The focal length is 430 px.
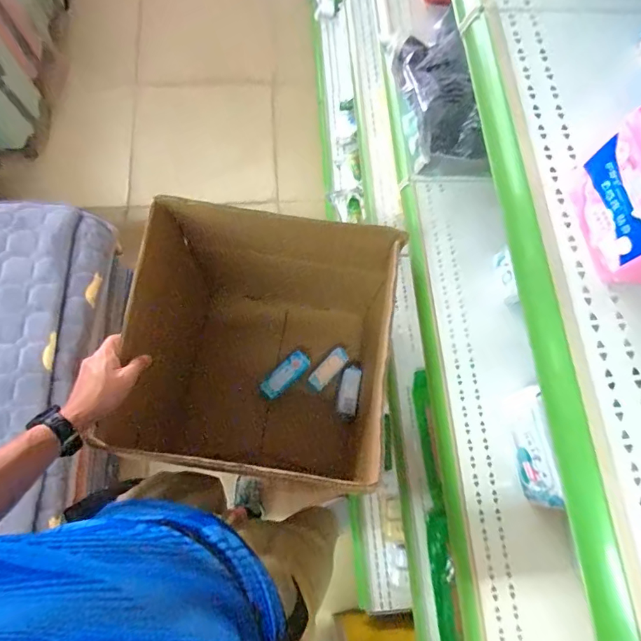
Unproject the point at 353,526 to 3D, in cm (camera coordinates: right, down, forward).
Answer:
(10.0, 61.8, 128.5)

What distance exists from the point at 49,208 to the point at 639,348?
4.143 feet

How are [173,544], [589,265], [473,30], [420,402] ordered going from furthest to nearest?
[420,402]
[473,30]
[173,544]
[589,265]

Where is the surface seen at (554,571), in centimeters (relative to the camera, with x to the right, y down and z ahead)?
(32.1, 34.4, 58.7)

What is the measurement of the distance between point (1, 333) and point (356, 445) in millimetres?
849

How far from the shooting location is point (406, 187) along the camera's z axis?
781 millimetres

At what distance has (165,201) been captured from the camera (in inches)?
26.35

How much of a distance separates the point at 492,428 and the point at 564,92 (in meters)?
0.45

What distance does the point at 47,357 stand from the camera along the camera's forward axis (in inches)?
39.21

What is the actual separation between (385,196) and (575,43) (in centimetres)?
73.4

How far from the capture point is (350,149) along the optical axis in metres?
1.56

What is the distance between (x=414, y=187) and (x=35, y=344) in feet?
2.97

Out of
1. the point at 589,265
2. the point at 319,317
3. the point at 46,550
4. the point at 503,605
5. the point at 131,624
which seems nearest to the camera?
the point at 131,624

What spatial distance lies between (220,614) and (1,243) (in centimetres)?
109.2

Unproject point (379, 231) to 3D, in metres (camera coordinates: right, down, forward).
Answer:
(0.096, -0.145, 0.695)

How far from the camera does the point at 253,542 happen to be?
0.62 meters

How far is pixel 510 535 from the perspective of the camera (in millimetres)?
610

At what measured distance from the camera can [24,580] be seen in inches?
10.57

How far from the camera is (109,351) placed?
59.3cm

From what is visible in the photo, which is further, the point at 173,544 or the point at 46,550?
the point at 173,544

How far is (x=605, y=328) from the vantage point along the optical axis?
0.37m

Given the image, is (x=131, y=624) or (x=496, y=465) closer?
(x=131, y=624)

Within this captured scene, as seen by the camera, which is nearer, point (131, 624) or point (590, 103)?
point (131, 624)
